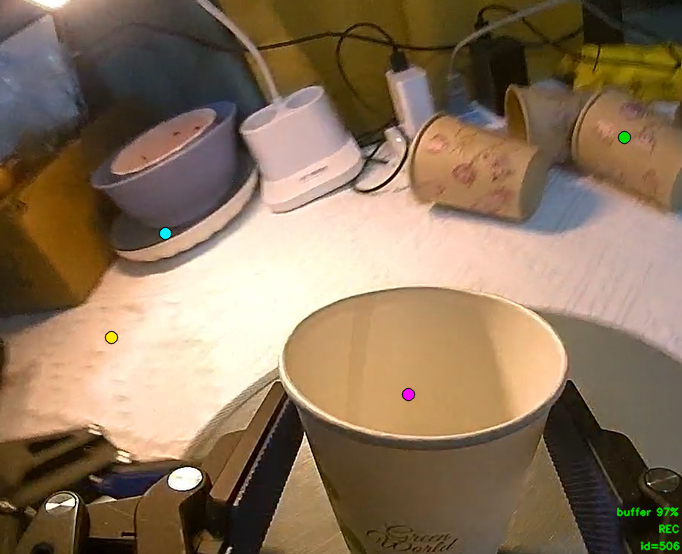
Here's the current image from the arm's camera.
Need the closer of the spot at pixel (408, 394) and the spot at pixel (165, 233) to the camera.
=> The spot at pixel (408, 394)
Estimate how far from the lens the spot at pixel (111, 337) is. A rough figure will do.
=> ~36 cm
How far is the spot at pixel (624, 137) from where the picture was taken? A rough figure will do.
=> ~25 cm
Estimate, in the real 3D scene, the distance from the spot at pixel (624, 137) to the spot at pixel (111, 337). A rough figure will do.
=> ~43 cm
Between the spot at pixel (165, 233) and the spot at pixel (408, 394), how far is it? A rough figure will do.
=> ~36 cm
